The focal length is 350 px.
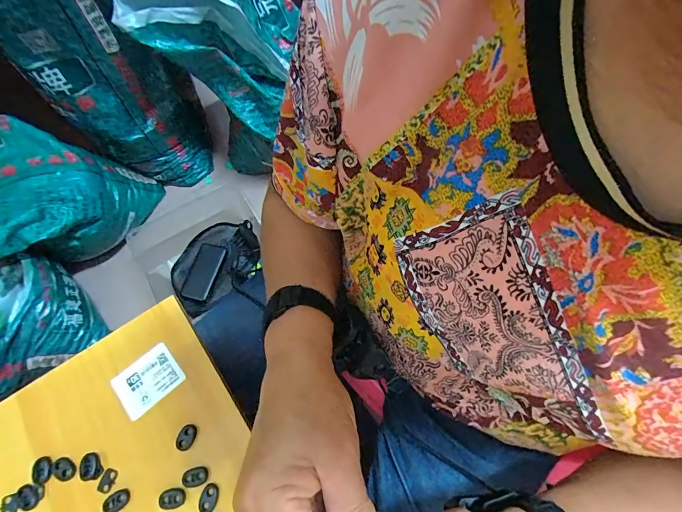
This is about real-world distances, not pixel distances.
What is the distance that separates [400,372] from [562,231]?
0.603 ft

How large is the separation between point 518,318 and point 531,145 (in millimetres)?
96

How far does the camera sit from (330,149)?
22.9cm

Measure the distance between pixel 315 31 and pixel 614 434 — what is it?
0.925ft

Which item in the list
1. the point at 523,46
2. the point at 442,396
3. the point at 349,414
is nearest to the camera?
the point at 523,46

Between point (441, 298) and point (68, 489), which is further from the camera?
point (68, 489)

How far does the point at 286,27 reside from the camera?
0.912 meters

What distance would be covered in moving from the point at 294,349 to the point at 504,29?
0.202m

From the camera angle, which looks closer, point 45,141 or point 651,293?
point 651,293

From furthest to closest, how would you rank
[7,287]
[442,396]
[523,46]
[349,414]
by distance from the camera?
[7,287]
[442,396]
[349,414]
[523,46]

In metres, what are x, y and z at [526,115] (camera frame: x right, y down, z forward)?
(0.085, -0.064, 0.159)

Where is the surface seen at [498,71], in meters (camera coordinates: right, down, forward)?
(0.070, -0.082, 0.154)

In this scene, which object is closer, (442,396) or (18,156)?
(442,396)

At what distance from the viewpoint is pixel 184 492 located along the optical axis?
30.2cm

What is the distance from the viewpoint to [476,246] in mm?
195

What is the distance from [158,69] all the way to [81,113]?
20.6 centimetres

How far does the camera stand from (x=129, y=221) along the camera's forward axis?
2.994 feet

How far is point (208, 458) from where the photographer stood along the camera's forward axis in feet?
1.028

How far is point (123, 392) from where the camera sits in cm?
34.1

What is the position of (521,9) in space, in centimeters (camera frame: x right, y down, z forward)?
(7.4, -10.2, 14.3)

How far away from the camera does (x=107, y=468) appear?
0.313 meters

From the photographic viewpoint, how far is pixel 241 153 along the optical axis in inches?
39.71

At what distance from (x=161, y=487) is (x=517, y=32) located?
0.411m
